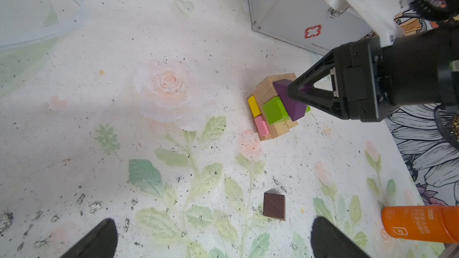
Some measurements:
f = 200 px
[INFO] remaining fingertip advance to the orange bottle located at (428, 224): 15.5 cm
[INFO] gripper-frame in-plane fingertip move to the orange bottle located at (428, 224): Right 35.2 cm and down 20.9 cm
